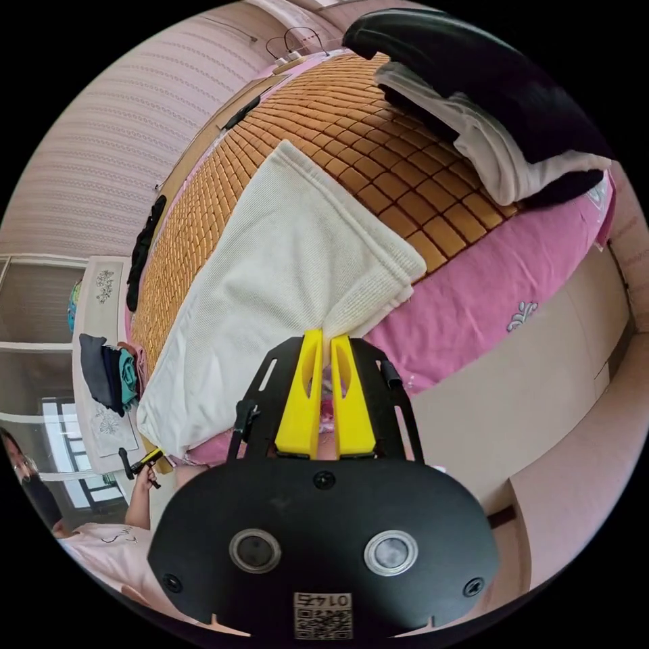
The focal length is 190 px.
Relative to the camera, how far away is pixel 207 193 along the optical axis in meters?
0.38

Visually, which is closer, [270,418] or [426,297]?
[270,418]

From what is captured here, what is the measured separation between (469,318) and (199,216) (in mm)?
602

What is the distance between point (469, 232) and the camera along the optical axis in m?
0.12

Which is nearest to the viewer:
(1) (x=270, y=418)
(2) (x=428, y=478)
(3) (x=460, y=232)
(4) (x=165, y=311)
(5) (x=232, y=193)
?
(2) (x=428, y=478)

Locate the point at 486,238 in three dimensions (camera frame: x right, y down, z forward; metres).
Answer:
(0.141, -0.081, 0.119)

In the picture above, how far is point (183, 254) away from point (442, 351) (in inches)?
24.24

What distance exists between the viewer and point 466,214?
0.12 m

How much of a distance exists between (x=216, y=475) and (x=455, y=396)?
2.370 feet

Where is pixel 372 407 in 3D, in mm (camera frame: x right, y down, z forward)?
(18, 30, 71)

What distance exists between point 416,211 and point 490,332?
0.13 m

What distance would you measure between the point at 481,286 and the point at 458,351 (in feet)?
0.20

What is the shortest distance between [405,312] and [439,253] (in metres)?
0.06

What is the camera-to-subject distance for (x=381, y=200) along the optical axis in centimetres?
16.4

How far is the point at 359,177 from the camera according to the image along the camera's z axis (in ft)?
0.57

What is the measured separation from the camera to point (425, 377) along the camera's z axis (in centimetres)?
17.3

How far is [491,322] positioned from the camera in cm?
13.2

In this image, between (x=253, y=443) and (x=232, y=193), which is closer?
(x=253, y=443)

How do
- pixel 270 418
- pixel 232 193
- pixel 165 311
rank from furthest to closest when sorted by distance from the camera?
1. pixel 165 311
2. pixel 232 193
3. pixel 270 418

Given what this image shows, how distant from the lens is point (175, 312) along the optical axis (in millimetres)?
428

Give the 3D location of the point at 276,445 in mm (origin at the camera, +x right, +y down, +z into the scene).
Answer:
(-18, 41, 60)

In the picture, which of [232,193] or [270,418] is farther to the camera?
[232,193]

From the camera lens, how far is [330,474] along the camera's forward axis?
46 millimetres
